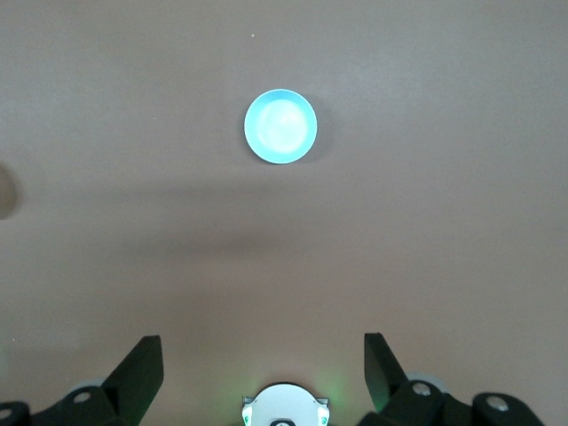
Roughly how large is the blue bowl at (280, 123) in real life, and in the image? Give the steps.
Actual size ≈ 12.4 cm
Opposite edges: (254, 100), (306, 152)
Size in the image = √((306 - 254)² + (152 - 100)²) = 74 px
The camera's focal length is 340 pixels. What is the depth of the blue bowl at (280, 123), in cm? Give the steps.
Distance = focal length × actual size / size in the image = 340 × 12.4 / 74 = 57.0 cm
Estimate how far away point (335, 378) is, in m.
0.733
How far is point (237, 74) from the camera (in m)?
0.587
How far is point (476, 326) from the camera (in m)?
0.684
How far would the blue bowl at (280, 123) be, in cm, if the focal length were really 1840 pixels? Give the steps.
Distance = focal length × actual size / size in the image = 1840 × 12.4 / 74 = 308.3 cm
